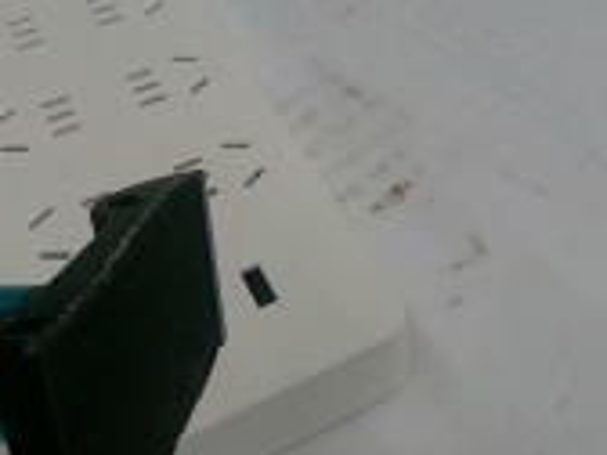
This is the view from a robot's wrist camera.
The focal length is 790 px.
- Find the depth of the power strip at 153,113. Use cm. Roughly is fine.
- 24 centimeters
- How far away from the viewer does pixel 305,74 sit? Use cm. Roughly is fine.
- 29 centimeters
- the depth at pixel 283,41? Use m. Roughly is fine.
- 0.30 meters
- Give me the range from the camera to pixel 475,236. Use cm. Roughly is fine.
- 24 centimeters
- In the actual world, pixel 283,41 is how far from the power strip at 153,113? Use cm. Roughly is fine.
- 8 centimeters
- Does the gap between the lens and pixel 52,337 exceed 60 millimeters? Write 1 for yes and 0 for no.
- 1
